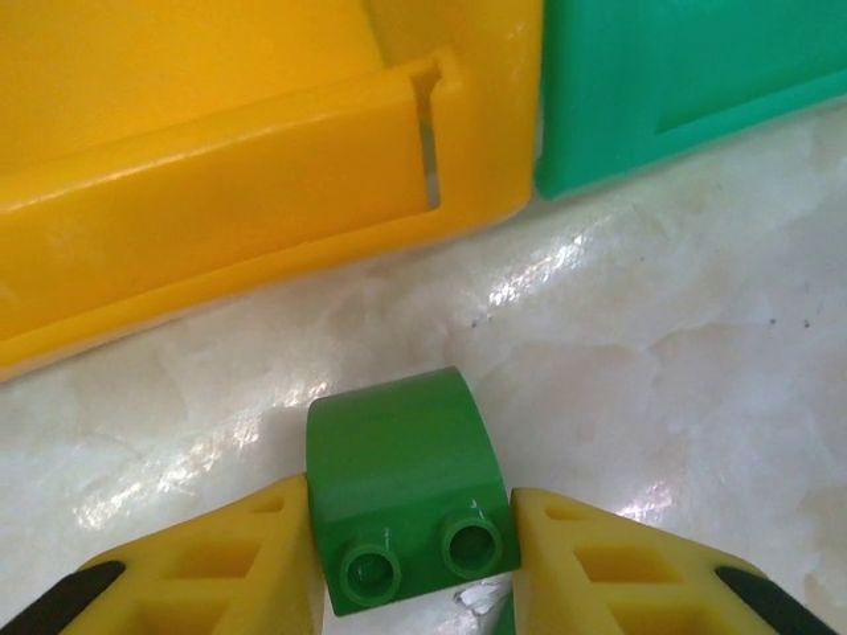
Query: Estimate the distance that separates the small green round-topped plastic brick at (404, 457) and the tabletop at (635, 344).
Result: 6.0 cm
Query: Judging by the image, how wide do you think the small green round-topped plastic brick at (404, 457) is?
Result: 3.1 cm
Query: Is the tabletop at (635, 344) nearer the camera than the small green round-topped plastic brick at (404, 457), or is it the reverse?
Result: the small green round-topped plastic brick
